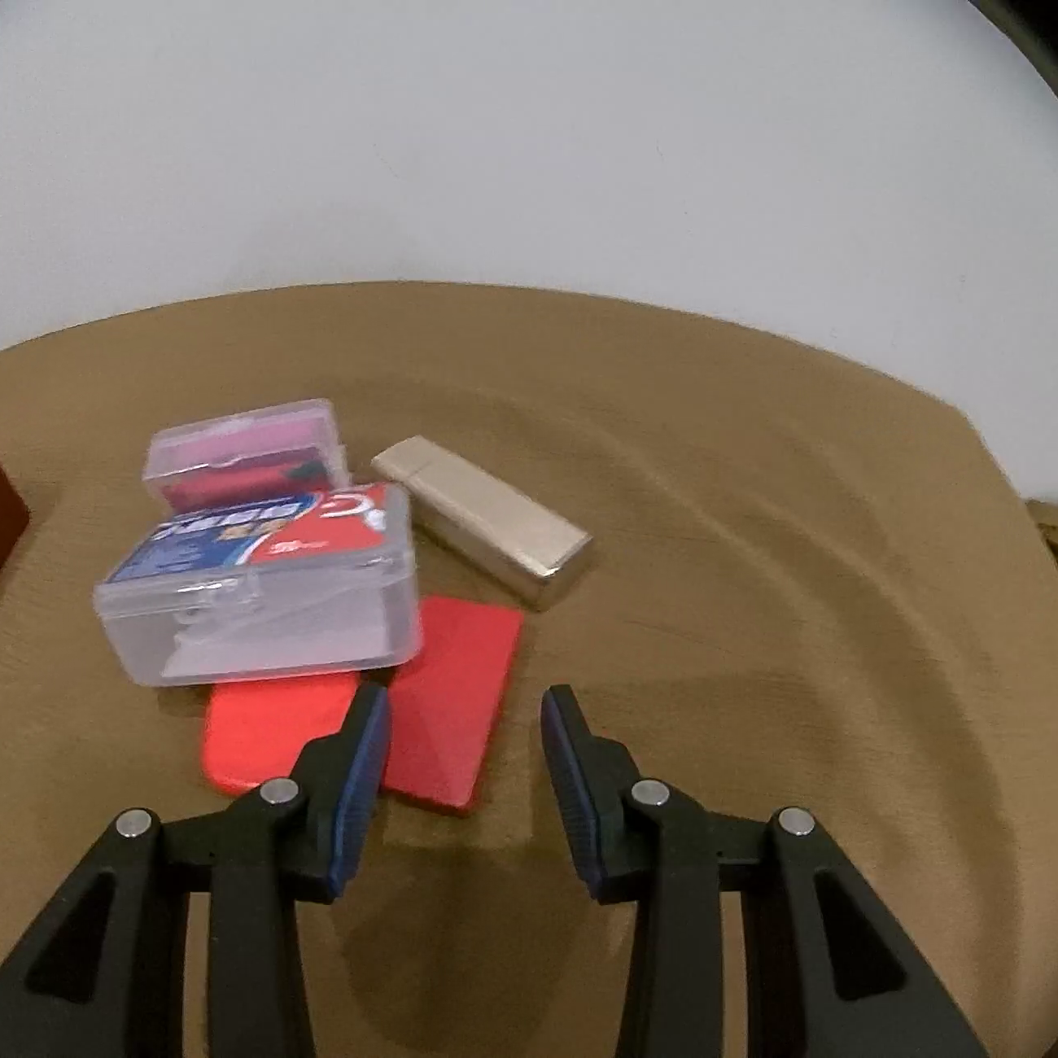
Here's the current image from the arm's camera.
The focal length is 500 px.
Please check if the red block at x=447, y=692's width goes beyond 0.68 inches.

yes

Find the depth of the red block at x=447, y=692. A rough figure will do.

5 inches

